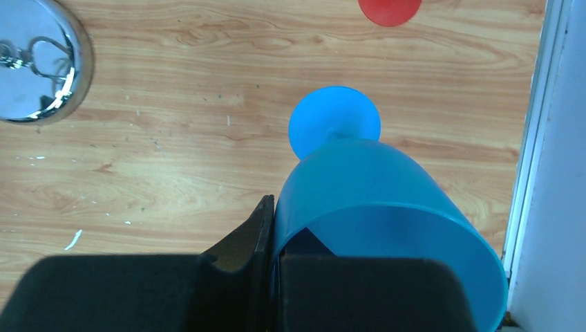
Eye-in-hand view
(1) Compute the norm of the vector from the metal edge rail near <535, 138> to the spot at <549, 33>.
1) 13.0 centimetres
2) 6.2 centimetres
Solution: 1) 13.0 centimetres
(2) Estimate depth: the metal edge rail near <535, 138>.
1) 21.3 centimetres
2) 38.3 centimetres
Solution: 2) 38.3 centimetres
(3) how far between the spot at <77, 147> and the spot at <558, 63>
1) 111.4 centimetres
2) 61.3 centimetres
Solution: 2) 61.3 centimetres
